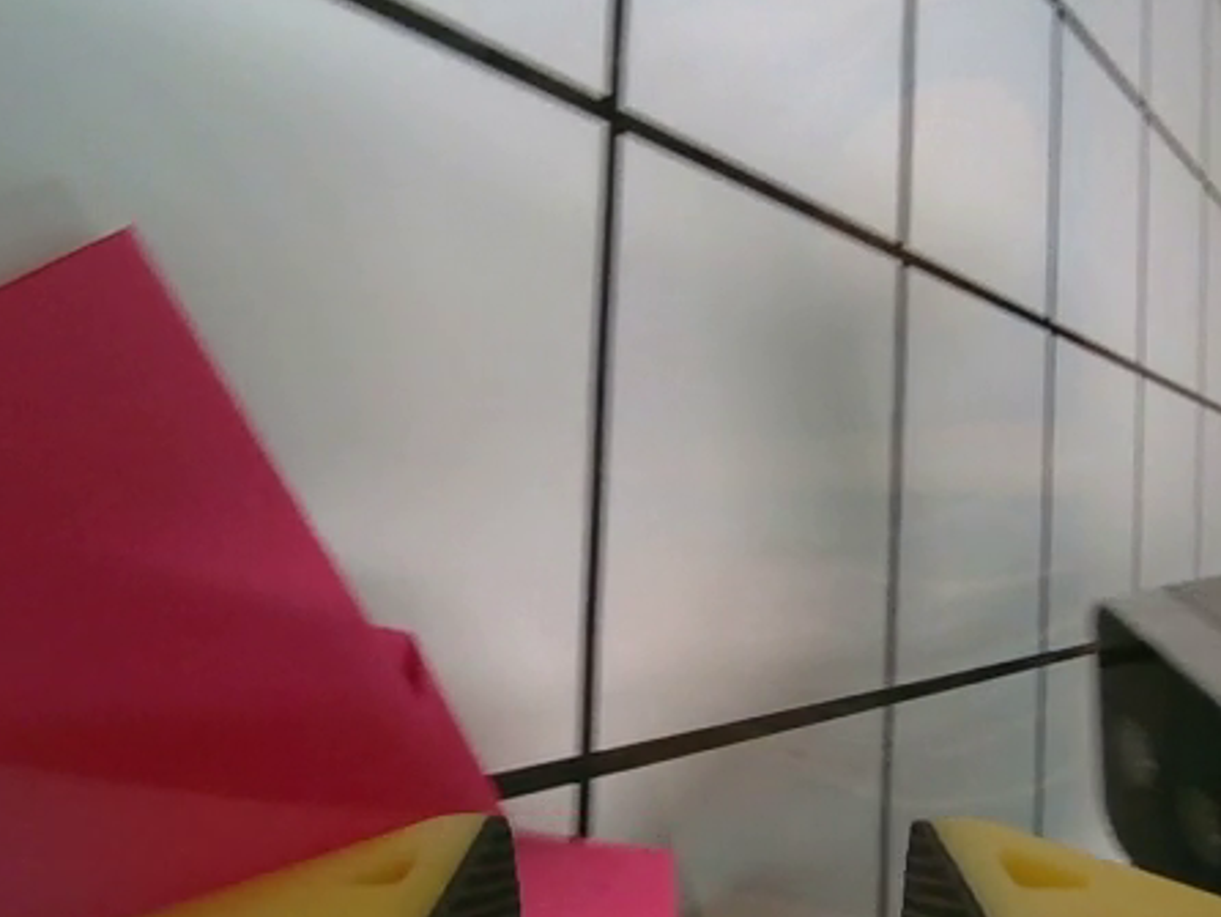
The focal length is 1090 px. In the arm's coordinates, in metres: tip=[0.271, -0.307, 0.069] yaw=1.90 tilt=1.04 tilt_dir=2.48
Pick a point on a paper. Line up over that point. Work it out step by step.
Paper: at (102, 603)
Going straight down, the gripper lands at: (336, 778)
Offset right in the picture ~ -0.025 m
Offset up in the picture ~ 0.021 m
Picture right, in the arm's axes = (cos(yaw), sin(yaw)) = (cos(1.90), sin(1.90)) = (-0.323, 0.946)
Picture up, in the arm's axes = (-sin(yaw), cos(yaw)) = (-0.946, -0.323)
Move = offset right * picture right + offset up * picture up = -0.025 * (-0.323, 0.946) + 0.021 * (-0.946, -0.323) = (-0.012, -0.030) m
New position = tip + move = (0.271, -0.307) + (-0.012, -0.030) = (0.259, -0.337) m
Length of the move = sqrt((-0.012)**2 + (-0.030)**2) = 0.032 m
Lined up already (within 0.02 m)? 0.032 >= 0.02, so no
